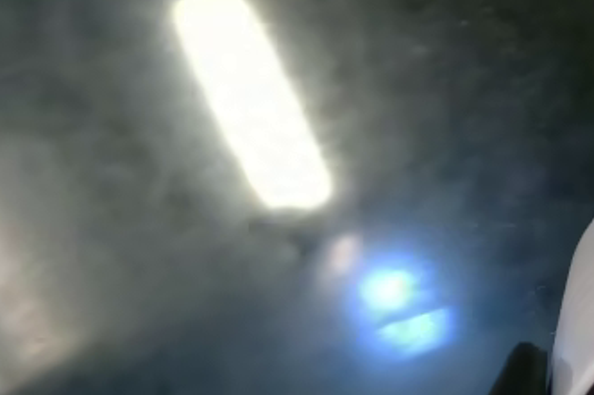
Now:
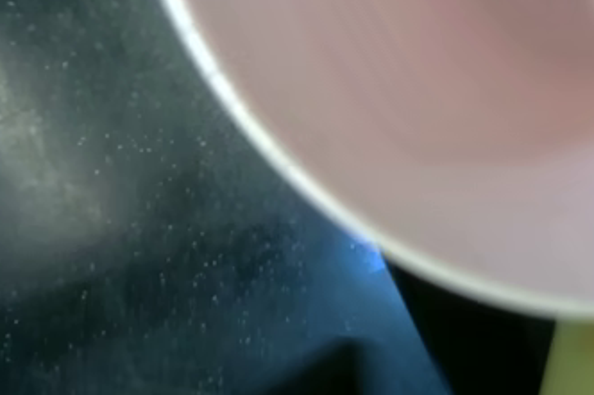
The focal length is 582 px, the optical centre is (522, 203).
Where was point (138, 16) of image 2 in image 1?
[508, 170]
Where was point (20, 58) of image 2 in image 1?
[440, 193]
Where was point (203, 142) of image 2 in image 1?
[531, 235]
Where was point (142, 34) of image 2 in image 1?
[509, 179]
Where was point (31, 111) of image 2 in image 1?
[440, 221]
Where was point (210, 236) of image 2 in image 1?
[526, 288]
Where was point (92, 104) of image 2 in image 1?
[474, 216]
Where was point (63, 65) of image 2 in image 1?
[462, 196]
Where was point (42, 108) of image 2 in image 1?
[445, 219]
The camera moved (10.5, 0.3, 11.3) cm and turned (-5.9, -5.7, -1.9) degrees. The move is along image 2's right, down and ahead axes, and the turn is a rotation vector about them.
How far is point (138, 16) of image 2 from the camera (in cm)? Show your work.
In image 1: (508, 170)
Lens distortion: small
Corrected for the turn = (508, 170) rotated by (5.9, 5.7, 1.9) degrees = (568, 110)
Parallax in x = 568 − 138 = 430 px
Pixels from centre = 568 − 522 = 46 px
Depth = (focal length × move right − pixels from centre × move ahead) ÷ parallax = (582 × 10.5 − 46 × 11.3) ÷ 430 = (6111 − 519.8) ÷ 430 = 5591.2 ÷ 430 = 13.0 cm
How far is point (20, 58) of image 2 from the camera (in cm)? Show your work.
In image 1: (440, 193)
Lens distortion: too large to triangulate
Estimated depth ≈ 13.1 cm
